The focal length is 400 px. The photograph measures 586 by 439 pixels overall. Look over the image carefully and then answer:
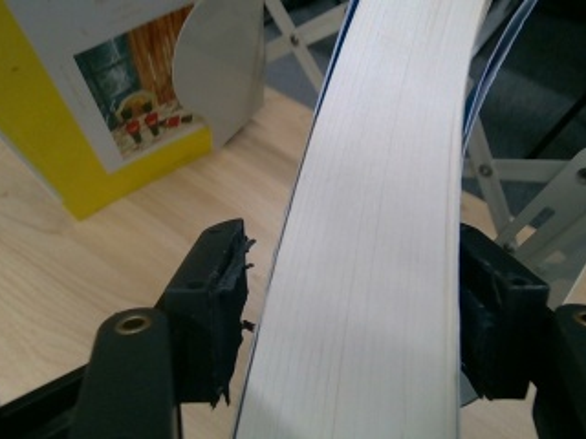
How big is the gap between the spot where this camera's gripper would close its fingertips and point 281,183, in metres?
0.260

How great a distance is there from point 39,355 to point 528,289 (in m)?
0.320

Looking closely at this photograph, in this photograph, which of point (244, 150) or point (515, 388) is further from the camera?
point (244, 150)

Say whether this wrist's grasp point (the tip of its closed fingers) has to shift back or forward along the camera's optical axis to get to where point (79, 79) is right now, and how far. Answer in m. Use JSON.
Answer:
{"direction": "forward", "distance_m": 0.121}

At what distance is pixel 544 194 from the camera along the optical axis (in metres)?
0.216

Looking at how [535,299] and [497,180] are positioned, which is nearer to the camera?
[535,299]

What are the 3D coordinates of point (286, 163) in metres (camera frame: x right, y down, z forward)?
(-0.006, -0.053, 0.379)

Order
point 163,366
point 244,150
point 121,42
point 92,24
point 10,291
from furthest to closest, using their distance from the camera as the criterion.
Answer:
1. point 244,150
2. point 10,291
3. point 121,42
4. point 92,24
5. point 163,366

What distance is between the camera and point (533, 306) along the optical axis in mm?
68

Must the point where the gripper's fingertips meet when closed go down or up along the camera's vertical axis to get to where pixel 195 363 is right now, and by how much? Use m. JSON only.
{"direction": "down", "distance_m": 0.020}

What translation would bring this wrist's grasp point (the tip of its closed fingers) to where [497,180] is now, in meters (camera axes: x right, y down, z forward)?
(0.116, -0.031, 0.133)

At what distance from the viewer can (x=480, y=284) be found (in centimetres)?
7.7

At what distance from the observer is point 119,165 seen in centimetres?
31.7

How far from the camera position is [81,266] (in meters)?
0.319

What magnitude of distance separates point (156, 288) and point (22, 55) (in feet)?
0.585

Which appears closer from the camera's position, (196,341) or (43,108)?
(196,341)

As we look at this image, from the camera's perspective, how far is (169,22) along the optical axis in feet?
0.805

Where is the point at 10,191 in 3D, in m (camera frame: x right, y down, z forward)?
(-0.245, -0.025, 0.349)

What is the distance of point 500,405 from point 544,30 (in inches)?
71.91

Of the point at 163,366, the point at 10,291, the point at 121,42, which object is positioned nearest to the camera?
the point at 163,366

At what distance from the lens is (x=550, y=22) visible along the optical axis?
1.619 metres

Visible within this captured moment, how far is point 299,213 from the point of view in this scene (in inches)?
3.10

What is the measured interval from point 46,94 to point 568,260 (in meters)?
0.289

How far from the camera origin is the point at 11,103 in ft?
0.702

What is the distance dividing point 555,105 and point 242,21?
147.6 centimetres

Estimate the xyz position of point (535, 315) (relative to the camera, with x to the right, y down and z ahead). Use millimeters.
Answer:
(43, 17, 68)

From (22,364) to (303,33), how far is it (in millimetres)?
314
